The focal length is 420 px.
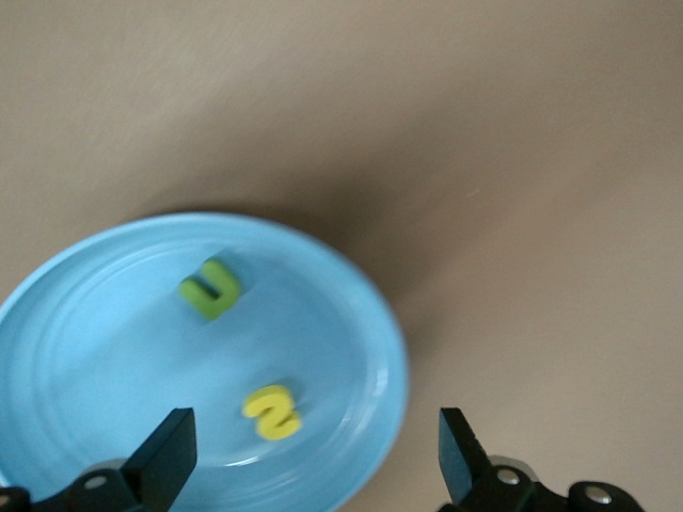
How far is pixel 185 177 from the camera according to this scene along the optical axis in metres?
0.187

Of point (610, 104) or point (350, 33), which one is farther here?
point (610, 104)

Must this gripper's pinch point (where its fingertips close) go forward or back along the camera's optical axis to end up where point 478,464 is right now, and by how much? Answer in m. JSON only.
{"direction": "back", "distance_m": 0.050}

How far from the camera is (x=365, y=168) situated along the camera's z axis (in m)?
0.204

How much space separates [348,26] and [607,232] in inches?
7.55

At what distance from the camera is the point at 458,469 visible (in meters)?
0.123

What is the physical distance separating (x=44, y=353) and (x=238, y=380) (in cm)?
9.0

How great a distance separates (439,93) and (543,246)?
0.110 meters

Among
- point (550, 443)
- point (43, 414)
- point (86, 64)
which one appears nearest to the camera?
point (86, 64)

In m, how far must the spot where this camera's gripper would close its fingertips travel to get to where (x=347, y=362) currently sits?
0.063

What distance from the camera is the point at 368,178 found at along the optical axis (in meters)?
0.206

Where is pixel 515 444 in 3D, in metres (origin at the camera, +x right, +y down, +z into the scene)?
(0.120, 0.129, 0.289)

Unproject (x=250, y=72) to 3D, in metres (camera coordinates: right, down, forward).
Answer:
(-0.041, -0.083, 0.180)

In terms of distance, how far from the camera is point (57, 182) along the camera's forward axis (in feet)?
0.581

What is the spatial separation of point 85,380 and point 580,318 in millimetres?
287

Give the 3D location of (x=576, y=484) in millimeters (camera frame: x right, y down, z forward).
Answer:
(57, 55, 101)

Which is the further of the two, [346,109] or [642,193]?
[642,193]

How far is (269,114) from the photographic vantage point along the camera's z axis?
187 mm

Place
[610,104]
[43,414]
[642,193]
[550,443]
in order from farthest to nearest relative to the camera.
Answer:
[550,443] > [642,193] > [610,104] > [43,414]

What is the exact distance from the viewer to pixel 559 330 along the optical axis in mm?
265

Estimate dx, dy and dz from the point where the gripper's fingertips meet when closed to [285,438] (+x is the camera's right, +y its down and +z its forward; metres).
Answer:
(-0.023, 0.039, 0.070)

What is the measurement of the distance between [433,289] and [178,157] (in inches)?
5.84

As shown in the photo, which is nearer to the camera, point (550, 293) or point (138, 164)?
point (138, 164)

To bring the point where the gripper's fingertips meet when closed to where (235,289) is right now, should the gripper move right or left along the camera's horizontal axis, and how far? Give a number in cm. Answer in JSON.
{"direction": "left", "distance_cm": 4.2}

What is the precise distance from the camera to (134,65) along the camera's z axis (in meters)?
0.170

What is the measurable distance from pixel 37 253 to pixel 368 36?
17.8 cm

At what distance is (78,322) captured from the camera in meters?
0.189
